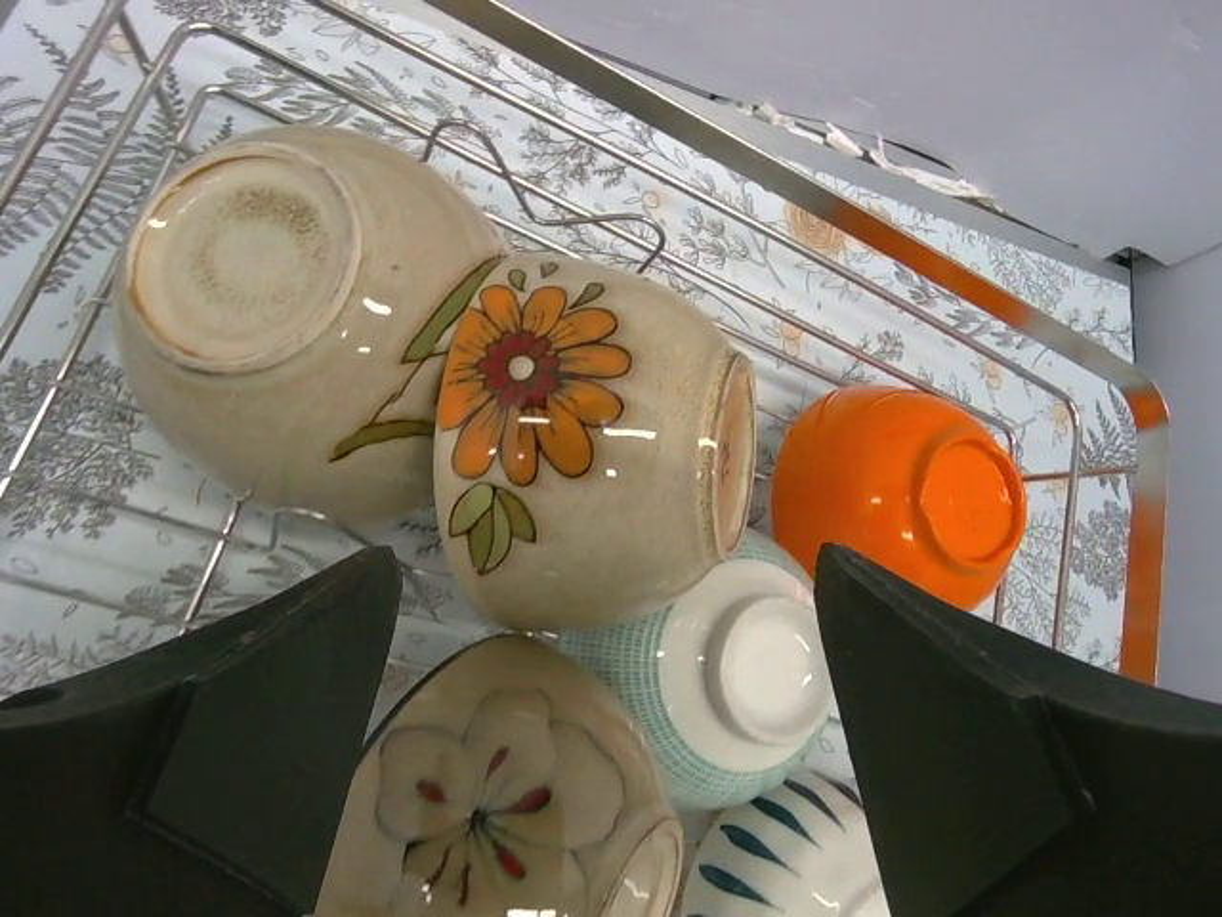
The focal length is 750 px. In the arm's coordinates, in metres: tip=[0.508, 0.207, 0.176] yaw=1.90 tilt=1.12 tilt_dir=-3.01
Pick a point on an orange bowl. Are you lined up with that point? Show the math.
Orange bowl: pixel (892, 476)
Going straight down, the gripper lands at: (541, 577)
Error right in the image ≈ 0.151 m
Error up in the image ≈ 0.044 m
Image right, in the arm's axes = (cos(yaw), sin(yaw)) = (cos(1.90), sin(1.90)) = (-0.323, 0.946)
Image up, in the arm's axes = (-sin(yaw), cos(yaw)) = (-0.946, -0.323)
Move = error right × image right + error up × image up = 0.151 × (-0.323, 0.946) + 0.044 × (-0.946, -0.323) = (-0.090, 0.129) m
Goal = tip + move = (0.508, 0.207) + (-0.090, 0.129) = (0.418, 0.336) m
Length of the move = √((-0.090)² + 0.129²) = 0.157 m
Lined up (within 0.02 m)? 0.157 ≥ 0.02, so no
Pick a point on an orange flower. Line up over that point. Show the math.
Orange flower: pixel (520, 392)
Going straight down, the gripper lands at: (541, 577)
Error right in the image ≈ -0.011 m
Error up in the image ≈ 0.043 m
Image right, in the arm's axes = (cos(yaw), sin(yaw)) = (cos(1.90), sin(1.90)) = (-0.323, 0.946)
Image up, in the arm's axes = (-sin(yaw), cos(yaw)) = (-0.946, -0.323)
Move = error right × image right + error up × image up = -0.011 × (-0.323, 0.946) + 0.043 × (-0.946, -0.323) = (-0.037, -0.024) m
Goal = tip + move = (0.508, 0.207) + (-0.037, -0.024) = (0.471, 0.183) m
Length of the move = √((-0.037)² + (-0.024)²) = 0.044 m
Already lined up (within 0.02 m)? 0.044 ≥ 0.02, so no
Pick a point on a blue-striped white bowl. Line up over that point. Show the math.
Blue-striped white bowl: pixel (791, 851)
Going straight down, the gripper lands at: (541, 577)
Error right in the image ≈ 0.107 m
Error up in the image ≈ -0.088 m
Image right, in the arm's axes = (cos(yaw), sin(yaw)) = (cos(1.90), sin(1.90)) = (-0.323, 0.946)
Image up, in the arm's axes = (-sin(yaw), cos(yaw)) = (-0.946, -0.323)
Move = error right × image right + error up × image up = 0.107 × (-0.323, 0.946) + (-0.088) × (-0.946, -0.323) = (0.049, 0.130) m
Goal = tip + move = (0.508, 0.207) + (0.049, 0.130) = (0.557, 0.337) m
Length of the move = √(0.049² + 0.130²) = 0.139 m
Already lined up (within 0.02 m)? 0.139 ≥ 0.02, so no
